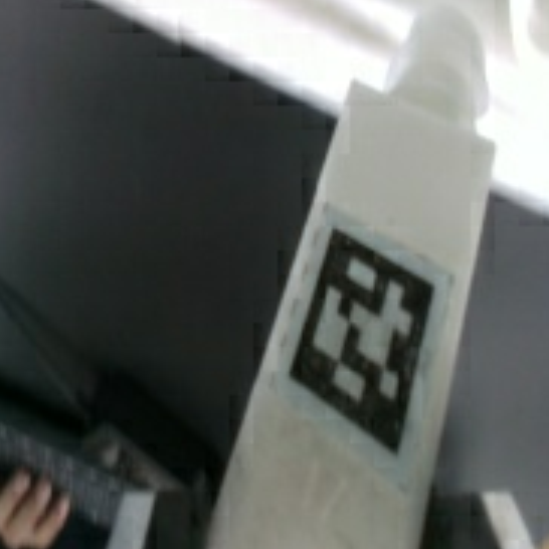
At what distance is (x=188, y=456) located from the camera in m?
0.42

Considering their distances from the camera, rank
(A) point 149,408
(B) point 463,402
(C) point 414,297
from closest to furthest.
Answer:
(C) point 414,297
(B) point 463,402
(A) point 149,408

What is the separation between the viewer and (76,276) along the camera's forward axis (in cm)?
34.0

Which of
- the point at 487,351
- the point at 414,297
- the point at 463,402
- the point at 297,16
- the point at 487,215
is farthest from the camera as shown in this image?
the point at 463,402

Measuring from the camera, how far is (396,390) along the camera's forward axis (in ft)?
0.26

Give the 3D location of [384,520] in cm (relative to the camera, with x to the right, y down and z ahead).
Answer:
(1.7, 2.1, 7.4)

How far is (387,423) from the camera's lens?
0.08 m

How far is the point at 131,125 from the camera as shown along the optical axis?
9.96 inches

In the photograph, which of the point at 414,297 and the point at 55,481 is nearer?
the point at 414,297

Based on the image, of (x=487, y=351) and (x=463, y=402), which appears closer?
(x=487, y=351)

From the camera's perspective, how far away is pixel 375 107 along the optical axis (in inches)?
3.65

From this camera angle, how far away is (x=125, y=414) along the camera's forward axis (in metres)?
0.40

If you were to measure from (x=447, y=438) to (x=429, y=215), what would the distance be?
0.950ft

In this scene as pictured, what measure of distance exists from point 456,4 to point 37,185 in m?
0.25

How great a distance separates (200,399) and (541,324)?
25.1cm

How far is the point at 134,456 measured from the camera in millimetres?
408

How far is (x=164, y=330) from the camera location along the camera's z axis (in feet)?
1.15

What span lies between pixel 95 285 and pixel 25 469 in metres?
0.24

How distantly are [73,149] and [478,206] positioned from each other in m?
0.24

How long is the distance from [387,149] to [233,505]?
4.6cm

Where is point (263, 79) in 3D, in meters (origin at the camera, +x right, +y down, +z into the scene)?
(-0.005, -0.051, 0.220)

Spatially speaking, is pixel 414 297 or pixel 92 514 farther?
pixel 92 514

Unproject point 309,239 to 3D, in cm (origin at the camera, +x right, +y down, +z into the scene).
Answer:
(0.6, -0.4, 8.7)
